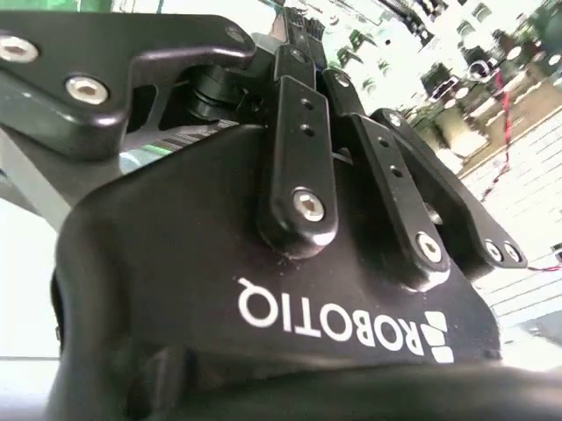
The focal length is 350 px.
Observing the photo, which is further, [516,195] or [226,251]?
[516,195]

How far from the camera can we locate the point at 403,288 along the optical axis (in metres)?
0.082

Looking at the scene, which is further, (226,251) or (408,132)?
(408,132)

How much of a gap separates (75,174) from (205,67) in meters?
0.057

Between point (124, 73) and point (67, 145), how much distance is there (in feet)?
0.072

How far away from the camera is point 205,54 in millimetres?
104

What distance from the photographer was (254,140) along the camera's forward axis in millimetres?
90

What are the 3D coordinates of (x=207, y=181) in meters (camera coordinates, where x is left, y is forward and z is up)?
(0.015, 0.075, 0.006)

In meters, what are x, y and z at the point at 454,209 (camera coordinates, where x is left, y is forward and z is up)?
(-0.057, 0.112, 0.000)

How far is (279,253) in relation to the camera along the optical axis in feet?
0.234

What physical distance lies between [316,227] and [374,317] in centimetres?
2.3

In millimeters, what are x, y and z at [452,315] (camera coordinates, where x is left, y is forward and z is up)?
(-43, 85, -26)

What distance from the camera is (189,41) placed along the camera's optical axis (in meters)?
0.101

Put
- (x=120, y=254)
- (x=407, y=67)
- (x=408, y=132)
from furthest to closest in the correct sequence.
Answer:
1. (x=407, y=67)
2. (x=408, y=132)
3. (x=120, y=254)

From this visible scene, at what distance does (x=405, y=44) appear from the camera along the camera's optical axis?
0.581 ft

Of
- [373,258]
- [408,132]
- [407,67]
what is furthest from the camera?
[407,67]

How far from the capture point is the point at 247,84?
11.8 centimetres

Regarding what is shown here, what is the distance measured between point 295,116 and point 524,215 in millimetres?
168

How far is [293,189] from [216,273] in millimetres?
24

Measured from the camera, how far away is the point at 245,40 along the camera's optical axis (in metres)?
0.117

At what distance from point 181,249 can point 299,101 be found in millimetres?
59

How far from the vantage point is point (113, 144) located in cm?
7.6

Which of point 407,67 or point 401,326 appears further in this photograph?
point 407,67
